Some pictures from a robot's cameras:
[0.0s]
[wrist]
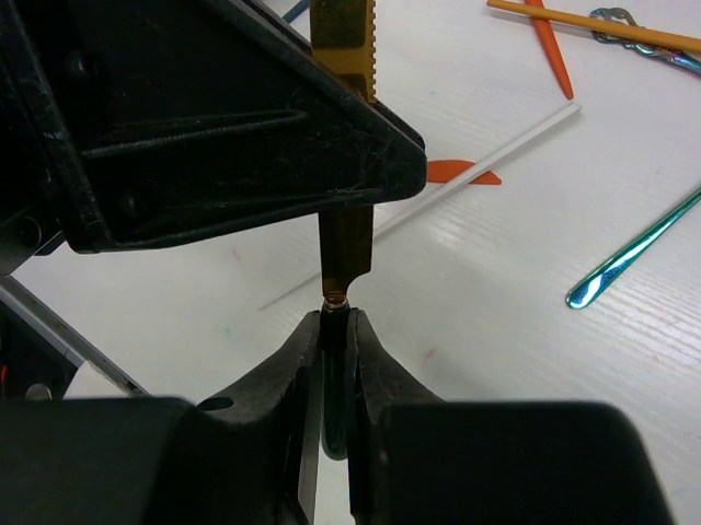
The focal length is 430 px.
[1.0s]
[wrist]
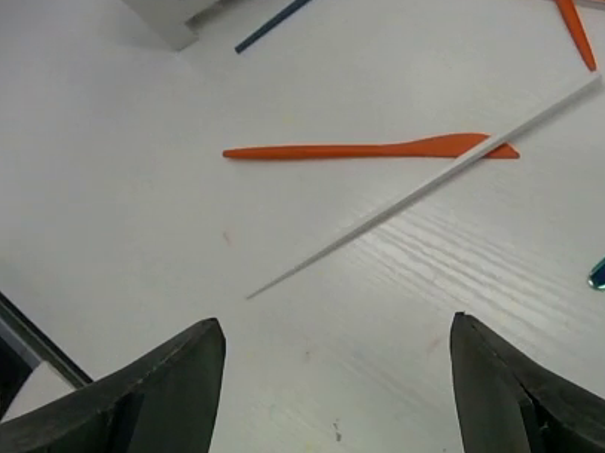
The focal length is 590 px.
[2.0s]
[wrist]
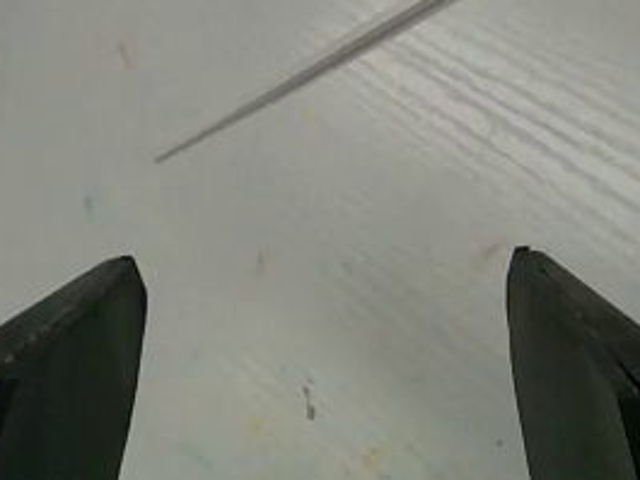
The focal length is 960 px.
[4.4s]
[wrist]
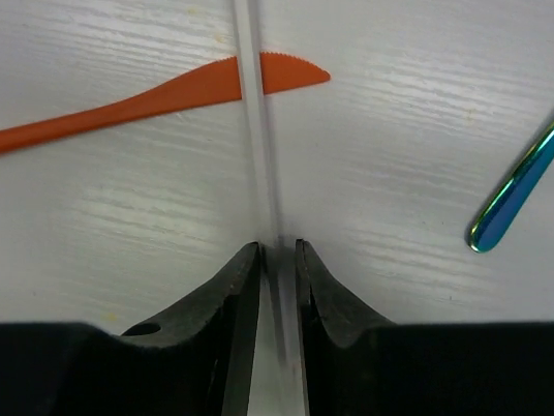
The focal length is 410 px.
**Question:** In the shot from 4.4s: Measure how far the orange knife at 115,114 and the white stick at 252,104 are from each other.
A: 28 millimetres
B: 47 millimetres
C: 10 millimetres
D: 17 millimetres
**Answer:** B: 47 millimetres

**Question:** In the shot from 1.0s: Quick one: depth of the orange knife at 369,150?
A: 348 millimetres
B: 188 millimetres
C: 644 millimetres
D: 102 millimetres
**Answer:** A: 348 millimetres

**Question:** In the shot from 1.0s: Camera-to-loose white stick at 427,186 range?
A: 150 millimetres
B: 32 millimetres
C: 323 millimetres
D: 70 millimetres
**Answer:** C: 323 millimetres

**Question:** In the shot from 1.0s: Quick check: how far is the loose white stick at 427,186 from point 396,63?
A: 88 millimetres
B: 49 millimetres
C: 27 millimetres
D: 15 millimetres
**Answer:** A: 88 millimetres

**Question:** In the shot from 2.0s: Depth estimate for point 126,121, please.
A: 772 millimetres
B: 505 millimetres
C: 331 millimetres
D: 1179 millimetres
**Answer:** C: 331 millimetres

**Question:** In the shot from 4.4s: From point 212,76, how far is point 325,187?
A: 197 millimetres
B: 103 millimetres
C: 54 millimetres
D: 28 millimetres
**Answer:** C: 54 millimetres

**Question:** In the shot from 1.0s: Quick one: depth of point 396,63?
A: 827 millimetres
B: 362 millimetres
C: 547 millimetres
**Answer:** B: 362 millimetres

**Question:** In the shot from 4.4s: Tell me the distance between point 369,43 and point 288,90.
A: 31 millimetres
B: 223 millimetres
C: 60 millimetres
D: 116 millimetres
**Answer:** A: 31 millimetres

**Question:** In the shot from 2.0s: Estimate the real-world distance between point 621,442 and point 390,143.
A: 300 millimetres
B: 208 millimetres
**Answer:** B: 208 millimetres

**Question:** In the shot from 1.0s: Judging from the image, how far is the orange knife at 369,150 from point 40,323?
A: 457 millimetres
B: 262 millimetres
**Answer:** B: 262 millimetres

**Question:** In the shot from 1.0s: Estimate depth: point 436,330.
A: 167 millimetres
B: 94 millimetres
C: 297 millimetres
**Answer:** C: 297 millimetres

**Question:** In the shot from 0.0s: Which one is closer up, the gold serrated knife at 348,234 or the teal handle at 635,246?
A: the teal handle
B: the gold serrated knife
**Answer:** B: the gold serrated knife

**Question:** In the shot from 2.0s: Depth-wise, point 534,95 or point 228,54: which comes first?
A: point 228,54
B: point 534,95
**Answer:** B: point 534,95

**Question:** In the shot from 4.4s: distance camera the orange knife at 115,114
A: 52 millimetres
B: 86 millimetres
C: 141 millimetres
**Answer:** C: 141 millimetres

